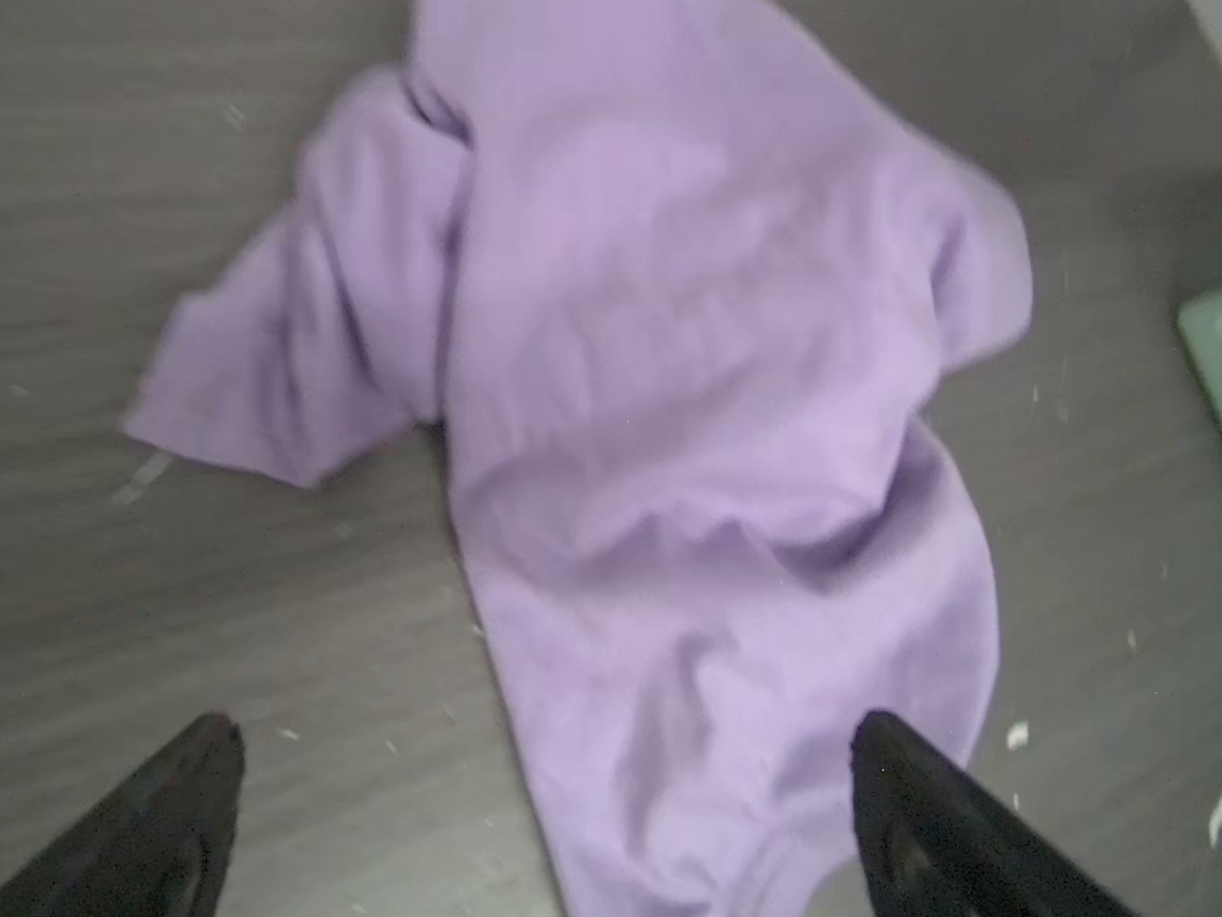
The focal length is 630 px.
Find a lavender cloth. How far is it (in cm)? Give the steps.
Position in the image: (619, 245)
Opposite edges: (298, 179), (977, 729)
Size in the image = sqrt((977 - 298)^2 + (729 - 179)^2) = 874 px
Actual size: about 28.9 cm
Distance from the camera = focal length * actual size / size in the image = 630 * 28.9 / 874 = 20.8 cm
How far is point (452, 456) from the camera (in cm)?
21.7
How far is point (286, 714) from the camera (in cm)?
19.0
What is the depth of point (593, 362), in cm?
21.4
